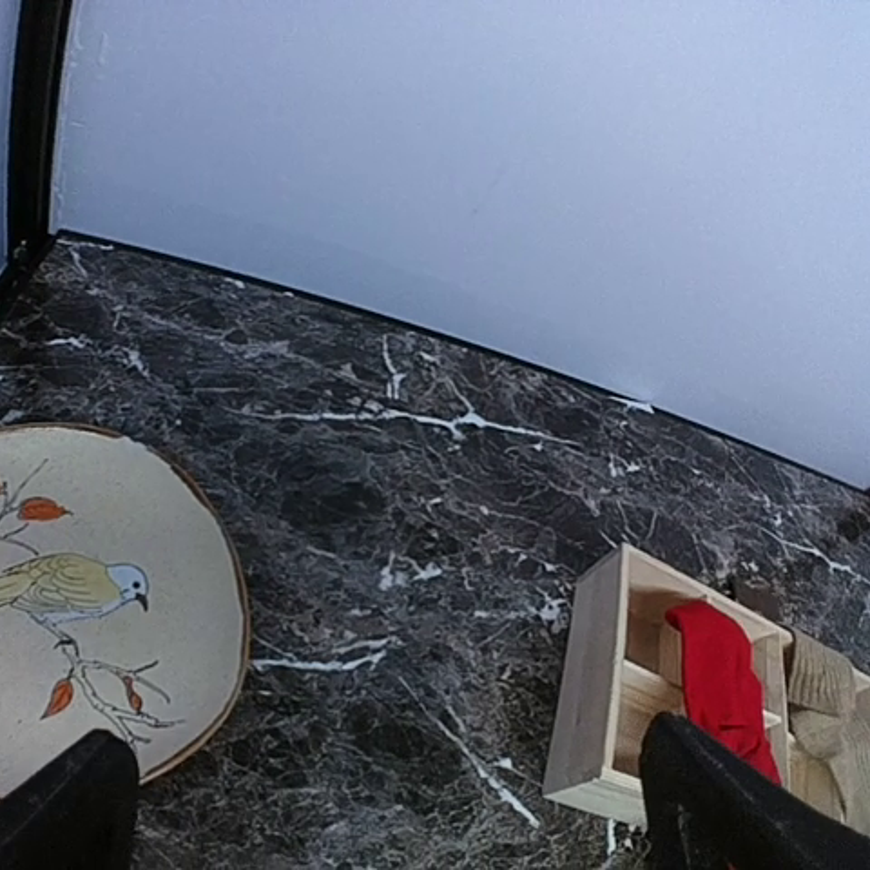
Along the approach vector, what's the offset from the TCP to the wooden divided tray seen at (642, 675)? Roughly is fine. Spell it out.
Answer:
Seven inches
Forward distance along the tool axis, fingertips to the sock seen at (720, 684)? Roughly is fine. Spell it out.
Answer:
Six inches
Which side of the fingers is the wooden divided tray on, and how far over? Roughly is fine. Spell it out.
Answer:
Right: six inches
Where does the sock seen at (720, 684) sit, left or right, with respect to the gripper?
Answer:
Right
